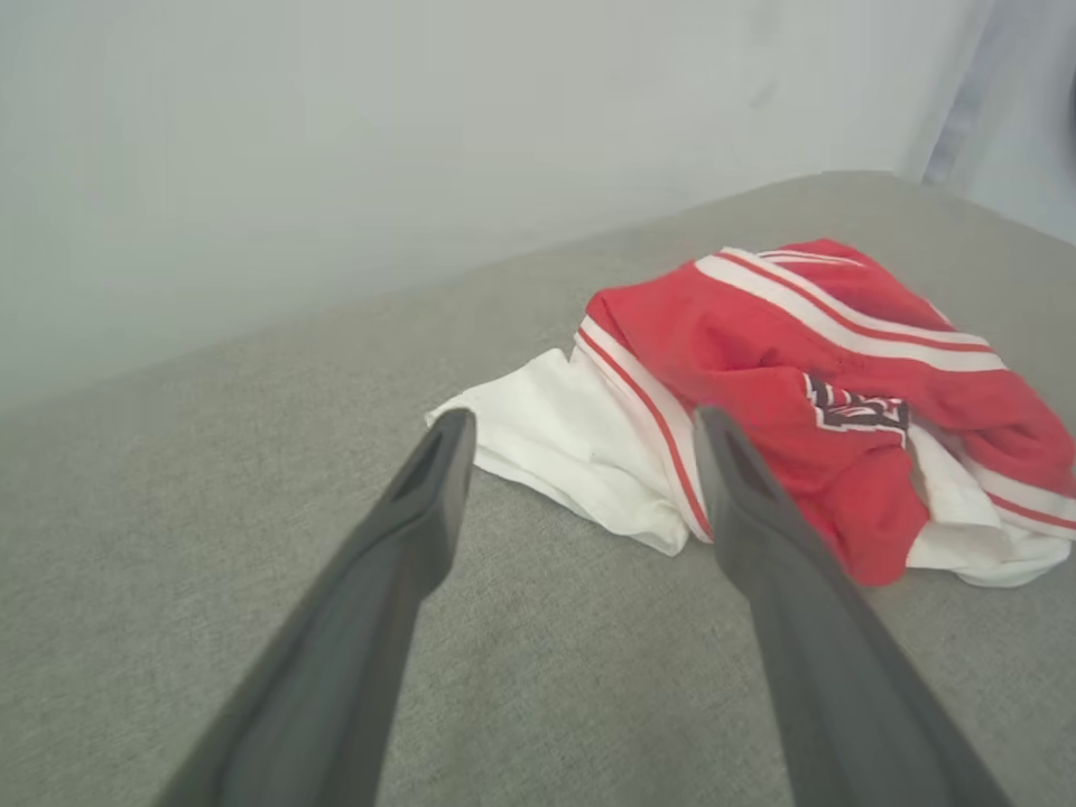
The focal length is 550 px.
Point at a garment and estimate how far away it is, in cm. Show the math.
Position in the image: (912, 441)
Opposite edges: (531, 363), (1073, 447)
Size in the image = sqrt((1073 - 531)^2 + (447 - 363)^2) = 548 px
Physical size ≈ 24.0 cm
Distance from the camera = focal length * physical size / size in the image = 550 * 24.0 / 548 = 24.1 cm
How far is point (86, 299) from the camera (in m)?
0.424
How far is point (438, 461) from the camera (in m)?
0.089
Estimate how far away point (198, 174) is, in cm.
42.0
